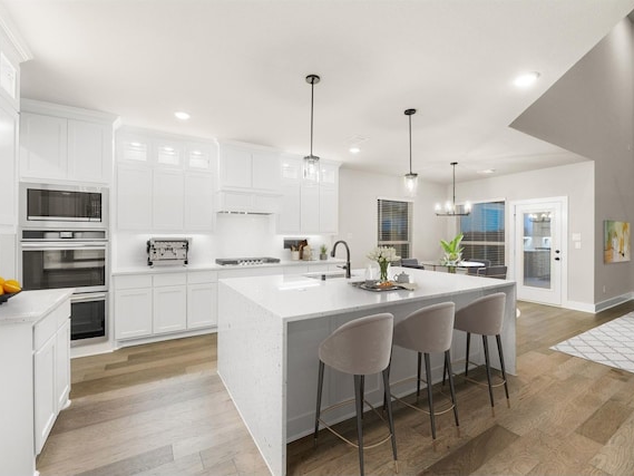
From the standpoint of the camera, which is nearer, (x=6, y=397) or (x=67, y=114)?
(x=6, y=397)

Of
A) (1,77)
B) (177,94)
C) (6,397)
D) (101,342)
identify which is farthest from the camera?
(101,342)

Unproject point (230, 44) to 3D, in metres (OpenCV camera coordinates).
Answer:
(-0.62, -1.38, 2.17)

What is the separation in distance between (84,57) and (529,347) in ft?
17.8

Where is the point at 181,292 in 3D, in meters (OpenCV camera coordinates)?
(-1.77, 0.71, 3.92)

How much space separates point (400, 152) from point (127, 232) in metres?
4.18

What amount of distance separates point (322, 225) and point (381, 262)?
2.99m

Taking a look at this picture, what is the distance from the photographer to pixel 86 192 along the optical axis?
3378mm

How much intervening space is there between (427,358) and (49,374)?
2.48 m

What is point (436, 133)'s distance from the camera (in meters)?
4.10

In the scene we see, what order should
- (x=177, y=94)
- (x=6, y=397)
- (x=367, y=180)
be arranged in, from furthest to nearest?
(x=367, y=180)
(x=177, y=94)
(x=6, y=397)

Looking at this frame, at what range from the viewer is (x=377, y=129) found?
3.96 metres

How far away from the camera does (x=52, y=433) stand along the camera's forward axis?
6.76ft

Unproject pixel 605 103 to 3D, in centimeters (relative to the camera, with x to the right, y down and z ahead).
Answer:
(522, -245, 574)

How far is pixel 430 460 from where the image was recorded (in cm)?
190

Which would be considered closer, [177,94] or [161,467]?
[161,467]

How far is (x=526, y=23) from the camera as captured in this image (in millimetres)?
2002

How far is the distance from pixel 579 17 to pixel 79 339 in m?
5.17

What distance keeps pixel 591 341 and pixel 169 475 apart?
195 inches

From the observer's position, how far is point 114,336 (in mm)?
3530

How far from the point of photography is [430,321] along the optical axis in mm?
2047

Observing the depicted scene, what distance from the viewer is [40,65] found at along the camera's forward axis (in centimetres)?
243

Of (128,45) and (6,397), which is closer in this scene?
(6,397)
